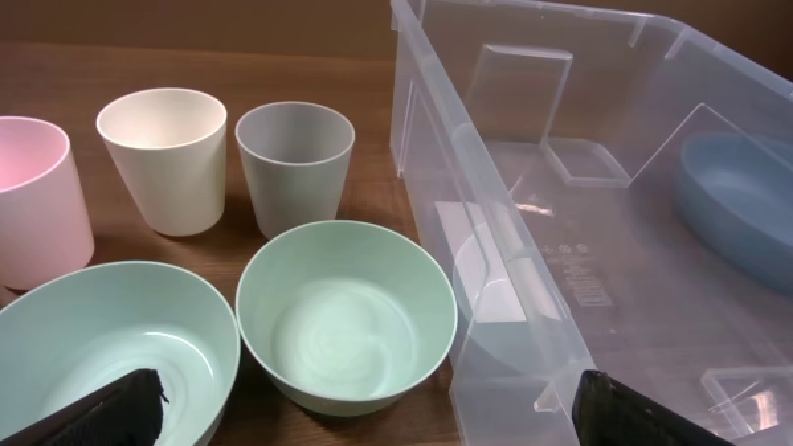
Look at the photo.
Which object is farther from the gripper's fingertips in 3D space, the pale green bowl at (347,310) or the light blue bowl at (735,180)?
A) the light blue bowl
B) the pale green bowl
A)
Would you say the container at (559,97) sits to the left of the claw?
A) Yes
B) No
B)
Would you say the container at (559,97) is closer to the viewer than the pale green bowl at (347,310), or farther from the viewer?
A) farther
B) closer
A)
In screen terms, is the light blue bowl at (735,180) up or down from the container at (559,97)?
A) down
B) up
A)
